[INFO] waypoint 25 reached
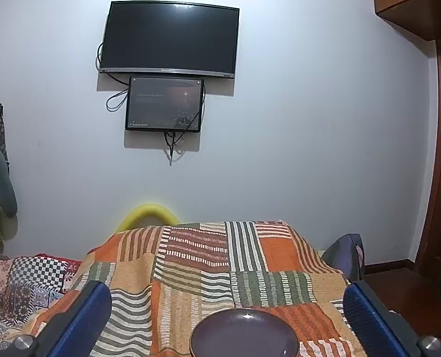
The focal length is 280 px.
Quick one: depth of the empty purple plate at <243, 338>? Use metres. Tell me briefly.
Roughly 0.45 m.

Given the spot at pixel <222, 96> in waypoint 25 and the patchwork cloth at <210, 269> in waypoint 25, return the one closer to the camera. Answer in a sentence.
It looks like the patchwork cloth at <210, 269> in waypoint 25 is nearer.

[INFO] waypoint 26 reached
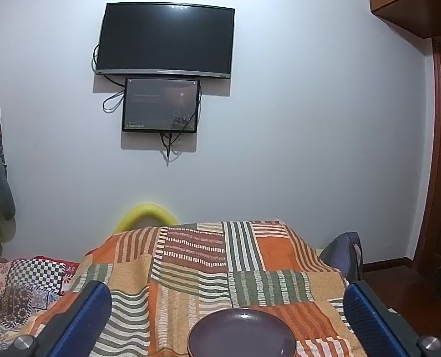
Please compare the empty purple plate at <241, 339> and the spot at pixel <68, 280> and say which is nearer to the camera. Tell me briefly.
Should be the empty purple plate at <241, 339>.

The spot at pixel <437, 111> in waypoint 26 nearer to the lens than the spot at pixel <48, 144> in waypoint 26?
no

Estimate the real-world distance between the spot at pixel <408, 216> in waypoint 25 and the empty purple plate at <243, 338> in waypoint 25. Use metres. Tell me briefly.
Close to 2.08 m.

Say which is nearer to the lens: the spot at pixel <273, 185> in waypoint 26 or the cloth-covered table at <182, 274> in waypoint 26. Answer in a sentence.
That's the cloth-covered table at <182, 274> in waypoint 26.

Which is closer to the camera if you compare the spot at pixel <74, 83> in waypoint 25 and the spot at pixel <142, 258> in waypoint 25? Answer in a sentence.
The spot at pixel <142, 258> in waypoint 25 sits closer.

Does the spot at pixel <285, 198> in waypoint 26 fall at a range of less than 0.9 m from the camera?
no

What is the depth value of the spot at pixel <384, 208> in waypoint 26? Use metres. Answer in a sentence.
The spot at pixel <384, 208> in waypoint 26 sits about 1.84 m away.

